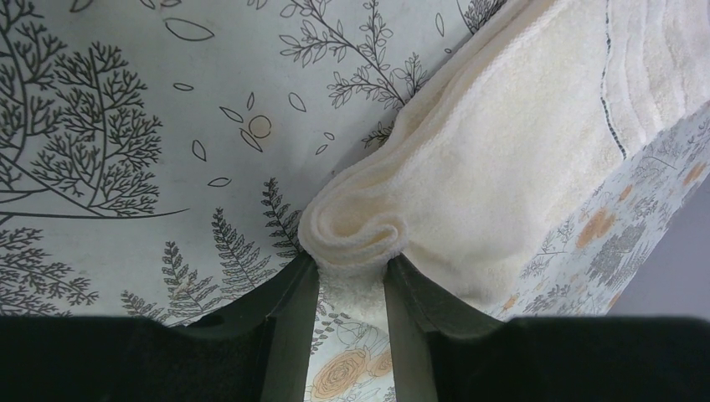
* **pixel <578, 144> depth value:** 210 millimetres
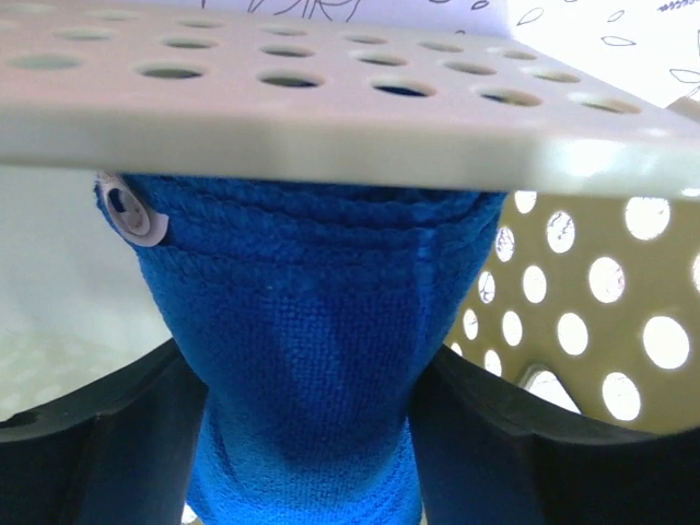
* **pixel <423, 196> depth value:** 74 millimetres
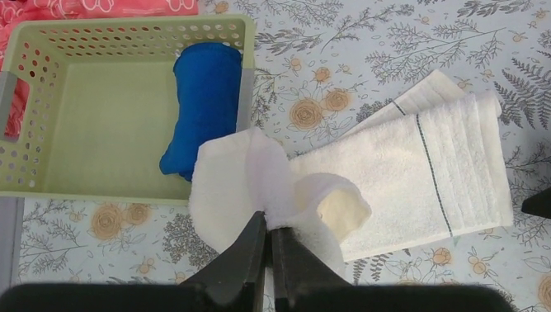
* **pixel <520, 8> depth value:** 435 millimetres
